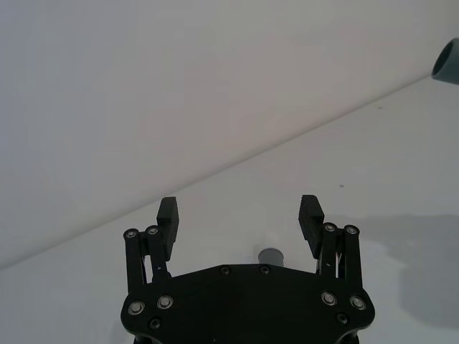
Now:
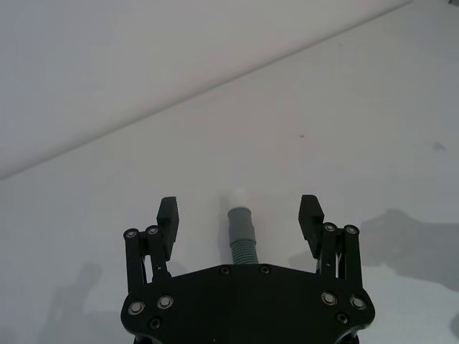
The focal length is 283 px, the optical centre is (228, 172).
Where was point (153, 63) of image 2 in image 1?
[194, 136]
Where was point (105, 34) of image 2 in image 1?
[154, 115]
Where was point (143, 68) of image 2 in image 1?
[186, 141]
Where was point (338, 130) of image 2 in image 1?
[376, 175]
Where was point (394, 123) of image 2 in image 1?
[439, 163]
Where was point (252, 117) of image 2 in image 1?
[286, 175]
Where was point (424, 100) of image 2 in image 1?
out of view
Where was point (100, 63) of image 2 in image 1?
[150, 138]
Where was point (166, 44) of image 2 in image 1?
[204, 120]
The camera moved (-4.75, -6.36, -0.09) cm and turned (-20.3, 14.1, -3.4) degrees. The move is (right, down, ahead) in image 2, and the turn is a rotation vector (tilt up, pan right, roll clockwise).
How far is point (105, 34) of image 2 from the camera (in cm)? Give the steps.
Match in image 1: (154, 115)
Lens distortion: small
Corrected for the turn = (154, 115) rotated by (20.3, -14.1, 3.4) degrees = (60, -26)
Parallax in y = -26 - 34 = -60 px
Pixels from centre = -26 - 172 = -198 px
Depth = (focal length · move down - pixels from centre · move ahead) / parallax = (283 · (-6.36) - (-198) · (-0.09)) / (-60) = (-1799.88 - 17.82) / (-60) = -1817.7 / (-60) = 30.3 cm
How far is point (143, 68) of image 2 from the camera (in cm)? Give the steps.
Match in image 1: (186, 141)
Lens distortion: small
Corrected for the turn = (186, 141) rotated by (20.3, -14.1, 3.4) degrees = (106, 18)
Parallax in y = 18 - 68 = -50 px
Pixels from centre = 18 - 172 = -154 px
Depth = (focal length · move down - pixels from centre · move ahead) / parallax = (283 · (-6.36) - (-154) · (-0.09)) / (-50) = (-1799.88 - 13.86) / (-50) = -1813.74 / (-50) = 36.3 cm
